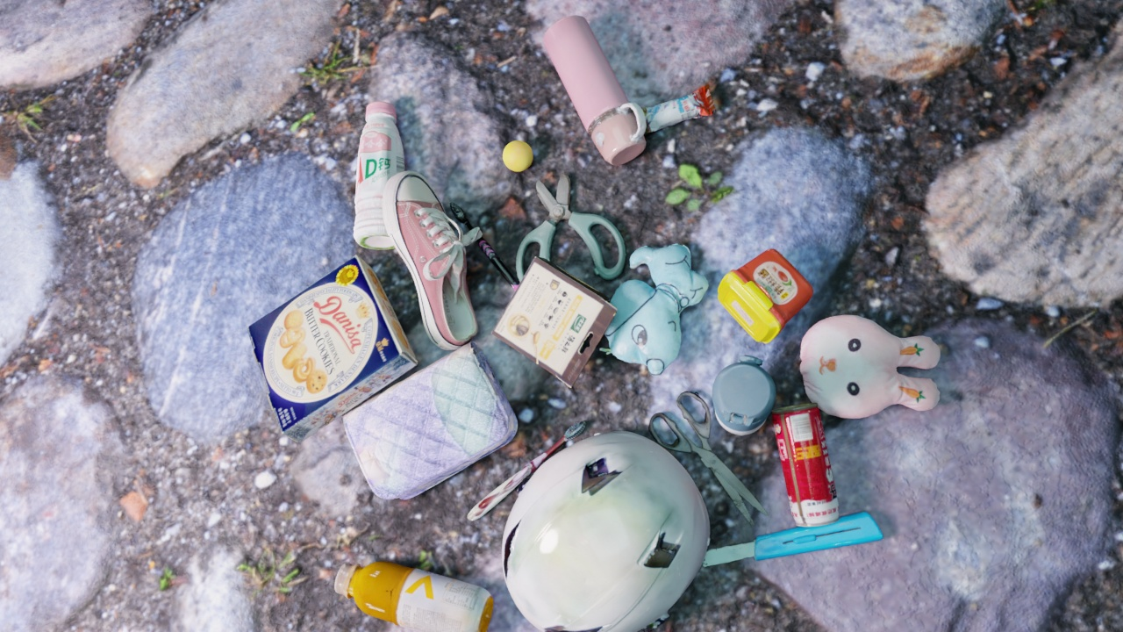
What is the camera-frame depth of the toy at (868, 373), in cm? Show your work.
Edge pixels: (799, 359), (940, 359)
True span across the view ≈ 16.3 cm
Span in the image = 940 − 799 = 141 px
Focal length ≈ 810 px
Depth = focal length × true span / span in the image = 810 × 16.3 / 141 = 93.6 cm
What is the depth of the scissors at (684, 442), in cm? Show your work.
Edge pixels: (677, 398), (766, 512)
True span across the view ≈ 17.4 cm
Span in the image = √((766 − 677)² + (512 − 398)²) = 145 px
Depth = focal length × true span / span in the image = 810 × 17.4 / 145 = 97.2 cm
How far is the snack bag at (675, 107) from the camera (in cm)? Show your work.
Edge pixels: (645, 118), (713, 98)
True span across the view ≈ 9.2 cm
Span in the image = √((713 − 645)² + (118 − 98)²) = 71 px
Depth = focal length × true span / span in the image = 810 × 9.2 / 71 = 105.0 cm
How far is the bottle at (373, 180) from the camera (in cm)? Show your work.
Edge pixels: (385, 101), (375, 249)
True span across the view ≈ 19.9 cm
Span in the image = √((385 − 375)² + (249 − 101)²) = 148 px
Depth = focal length × true span / span in the image = 810 × 19.9 / 148 = 108.9 cm
